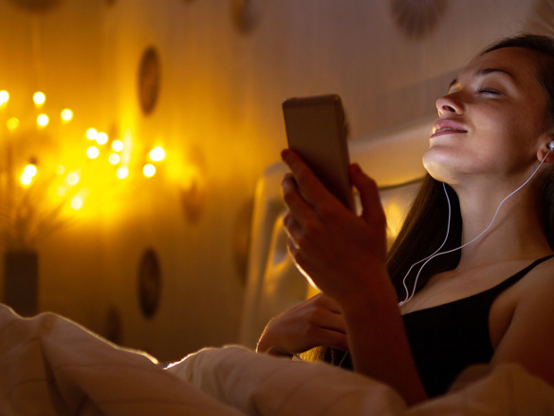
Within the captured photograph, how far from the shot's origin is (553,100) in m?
1.08

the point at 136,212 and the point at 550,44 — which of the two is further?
the point at 136,212

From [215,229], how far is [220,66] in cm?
65

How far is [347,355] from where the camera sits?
3.48ft

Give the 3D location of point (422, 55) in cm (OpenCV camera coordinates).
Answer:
(39, -40, 162)

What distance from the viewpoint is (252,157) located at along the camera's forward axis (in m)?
2.28

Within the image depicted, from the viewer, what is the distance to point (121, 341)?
3.02 metres

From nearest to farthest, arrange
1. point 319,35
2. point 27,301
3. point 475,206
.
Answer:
point 475,206, point 319,35, point 27,301

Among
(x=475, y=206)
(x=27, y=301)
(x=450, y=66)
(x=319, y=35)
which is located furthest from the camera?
(x=27, y=301)

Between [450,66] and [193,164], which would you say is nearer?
[450,66]

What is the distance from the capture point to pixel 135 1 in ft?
10.1

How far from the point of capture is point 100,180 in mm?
3082

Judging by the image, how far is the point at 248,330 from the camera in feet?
5.71

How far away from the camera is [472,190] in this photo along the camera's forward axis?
113 cm

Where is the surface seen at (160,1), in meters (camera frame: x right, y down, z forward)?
(-0.54, -0.96, 2.93)

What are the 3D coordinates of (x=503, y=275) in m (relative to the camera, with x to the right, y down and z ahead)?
(0.37, 0.11, 1.00)

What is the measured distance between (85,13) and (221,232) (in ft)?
5.09

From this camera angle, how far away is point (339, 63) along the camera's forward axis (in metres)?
1.92

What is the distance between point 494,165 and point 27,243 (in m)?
2.17

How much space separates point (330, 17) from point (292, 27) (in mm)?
202

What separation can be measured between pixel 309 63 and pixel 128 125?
1.36 metres

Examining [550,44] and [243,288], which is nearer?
[550,44]

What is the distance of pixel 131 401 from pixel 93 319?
272 cm
